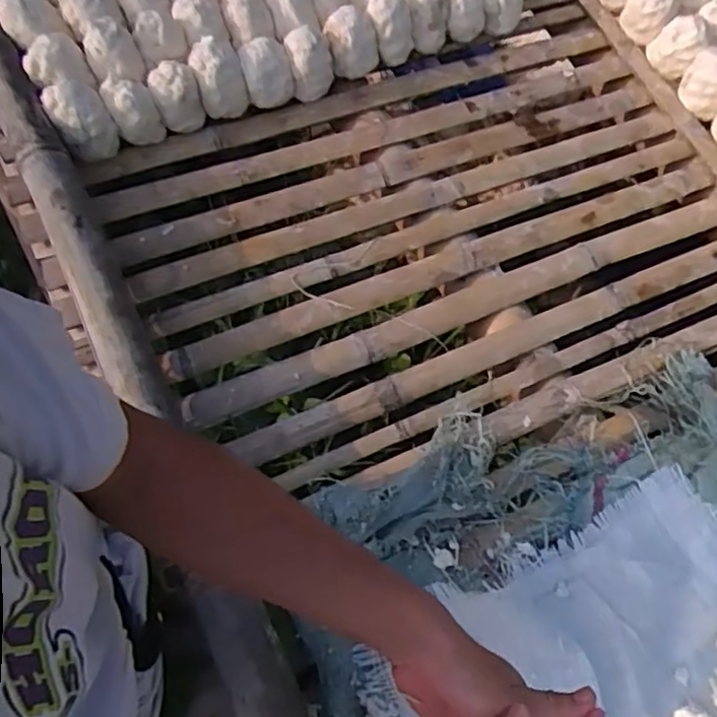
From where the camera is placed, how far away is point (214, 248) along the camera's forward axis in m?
0.828

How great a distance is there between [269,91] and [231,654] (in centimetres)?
69.3

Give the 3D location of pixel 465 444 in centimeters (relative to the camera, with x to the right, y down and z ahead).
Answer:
(12.1, 9.7, 73.6)

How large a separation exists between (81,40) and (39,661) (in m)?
0.791

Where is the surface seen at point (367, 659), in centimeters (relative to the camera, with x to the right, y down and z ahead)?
(0.9, 29.8, 64.6)

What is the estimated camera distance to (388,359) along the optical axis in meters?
0.802

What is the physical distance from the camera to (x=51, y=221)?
0.737 m

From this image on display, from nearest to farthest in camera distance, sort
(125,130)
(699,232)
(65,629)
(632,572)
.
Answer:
(65,629) < (632,572) < (125,130) < (699,232)

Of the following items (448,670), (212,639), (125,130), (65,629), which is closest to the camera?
(65,629)

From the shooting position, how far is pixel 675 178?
0.998 m

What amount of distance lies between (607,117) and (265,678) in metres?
0.935

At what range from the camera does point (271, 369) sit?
0.771m

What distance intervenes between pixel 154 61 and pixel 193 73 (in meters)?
0.062

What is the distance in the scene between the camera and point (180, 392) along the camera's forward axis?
2.438ft

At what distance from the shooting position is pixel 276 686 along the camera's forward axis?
566mm

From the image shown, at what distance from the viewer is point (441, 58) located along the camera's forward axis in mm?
1043

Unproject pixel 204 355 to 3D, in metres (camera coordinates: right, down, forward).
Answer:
(-0.179, -0.003, 0.758)

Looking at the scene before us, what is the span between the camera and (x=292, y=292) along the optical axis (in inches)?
31.99

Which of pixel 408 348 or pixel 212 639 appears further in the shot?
pixel 408 348

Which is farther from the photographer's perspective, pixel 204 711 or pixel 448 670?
pixel 204 711

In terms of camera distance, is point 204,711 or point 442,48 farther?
point 442,48

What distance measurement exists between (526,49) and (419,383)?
24.24 inches

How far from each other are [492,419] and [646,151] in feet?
1.754
